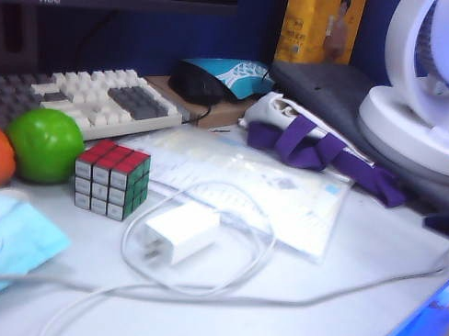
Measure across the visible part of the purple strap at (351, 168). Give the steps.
Actual size ~ 25.1 cm
Edge pixels: (259, 122), (403, 194)
Apparent size = sqrt((403 - 259)**2 + (194 - 122)**2) = 161 px
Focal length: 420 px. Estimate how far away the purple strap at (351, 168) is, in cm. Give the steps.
Depth = focal length * actual size / apparent size = 420 * 25.1 / 161 = 65.5 cm
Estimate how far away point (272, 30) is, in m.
0.943
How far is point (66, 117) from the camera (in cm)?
45.5
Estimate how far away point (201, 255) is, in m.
0.427
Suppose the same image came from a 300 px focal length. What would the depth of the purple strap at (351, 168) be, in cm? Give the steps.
Depth = focal length * actual size / apparent size = 300 * 25.1 / 161 = 46.8 cm
